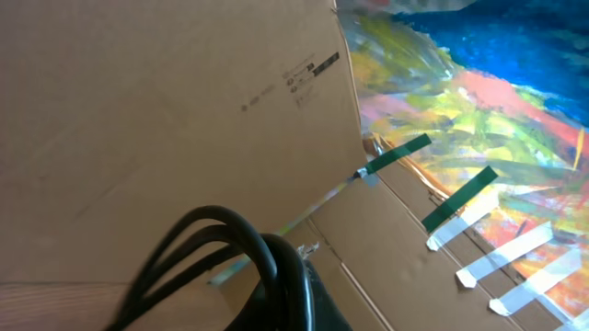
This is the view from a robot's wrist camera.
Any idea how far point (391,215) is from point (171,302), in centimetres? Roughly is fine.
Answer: My estimate is 76 centimetres.
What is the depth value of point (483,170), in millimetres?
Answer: 1046 millimetres, roughly.
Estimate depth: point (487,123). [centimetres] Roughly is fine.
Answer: Close to 110 centimetres.
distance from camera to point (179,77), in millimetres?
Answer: Point (179,77) sits about 438 millimetres away.
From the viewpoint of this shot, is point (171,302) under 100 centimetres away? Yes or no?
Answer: yes
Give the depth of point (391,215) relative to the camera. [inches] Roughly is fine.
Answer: 42 inches from the camera.
